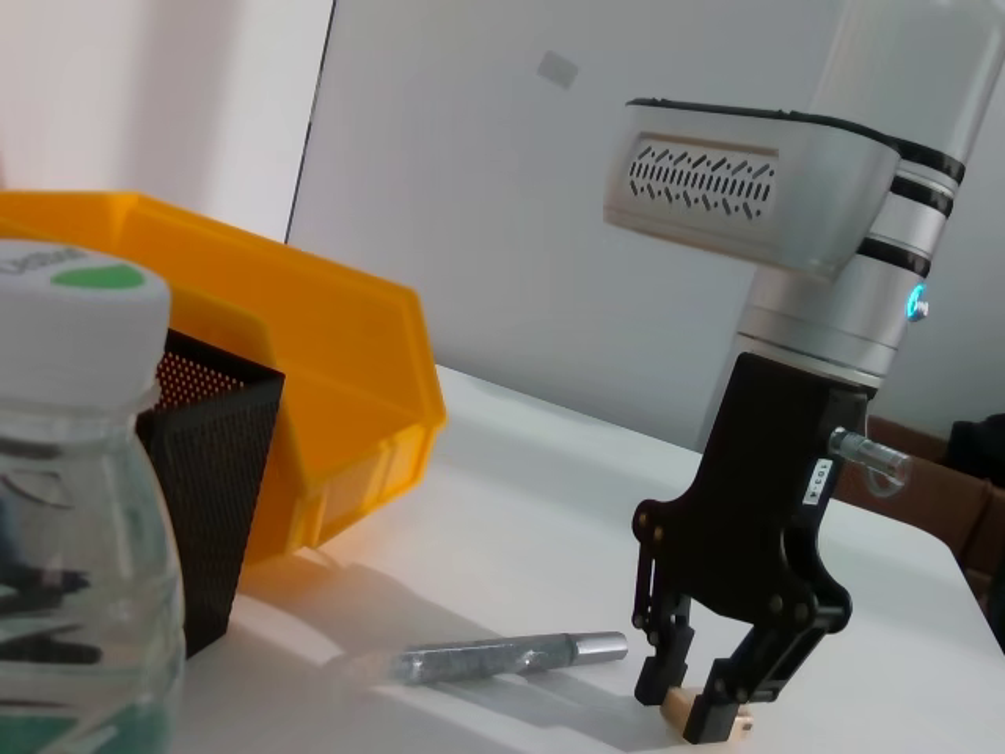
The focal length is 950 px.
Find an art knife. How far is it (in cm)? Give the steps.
Location: (511, 654)
Edges: (478, 641), (482, 678)
Size in the image = sqrt((482 - 478)^2 + (678 - 641)^2) = 37 px
Actual size ≈ 1.5 cm
Distance = focal length * actual size / size in the image = 950 * 1.5 / 37 = 38.5 cm
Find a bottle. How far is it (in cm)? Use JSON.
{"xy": [79, 520], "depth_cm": 15.0}
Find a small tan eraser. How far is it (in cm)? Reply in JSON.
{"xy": [683, 709], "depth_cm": 38.9}
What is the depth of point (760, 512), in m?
0.34
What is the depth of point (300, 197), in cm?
82.9
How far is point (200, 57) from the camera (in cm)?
63.9
